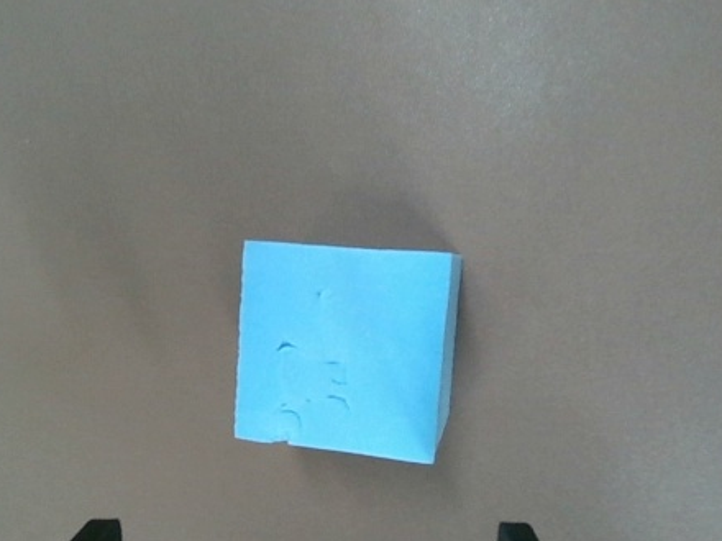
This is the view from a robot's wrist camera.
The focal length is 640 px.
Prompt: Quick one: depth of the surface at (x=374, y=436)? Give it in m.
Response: Roughly 0.177 metres

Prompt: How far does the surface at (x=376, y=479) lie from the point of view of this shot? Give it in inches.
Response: Roughly 9.4 inches

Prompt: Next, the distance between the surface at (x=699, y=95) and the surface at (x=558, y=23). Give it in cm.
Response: Roughly 5.2 centimetres

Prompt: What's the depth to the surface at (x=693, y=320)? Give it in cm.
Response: Roughly 21.6 centimetres

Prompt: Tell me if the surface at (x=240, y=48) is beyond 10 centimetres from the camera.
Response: Yep

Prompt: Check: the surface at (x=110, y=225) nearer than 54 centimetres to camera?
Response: Yep

